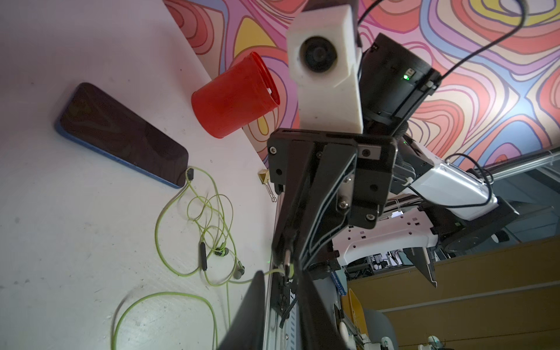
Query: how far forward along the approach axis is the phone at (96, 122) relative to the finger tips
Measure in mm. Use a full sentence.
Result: The gripper's remaining advance to be level with the phone at (96, 122) is 155 millimetres.
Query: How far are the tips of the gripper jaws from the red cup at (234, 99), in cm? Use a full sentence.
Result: The red cup at (234, 99) sits 34.1 centimetres from the gripper's fingertips.
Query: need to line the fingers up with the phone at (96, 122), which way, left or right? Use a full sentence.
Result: From the hand's current position, the phone at (96, 122) is to the left.
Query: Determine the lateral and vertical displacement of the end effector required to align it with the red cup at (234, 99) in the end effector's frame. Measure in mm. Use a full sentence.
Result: The in-plane displacement from the gripper axis to the red cup at (234, 99) amounts to 88 millimetres left and 36 millimetres up.
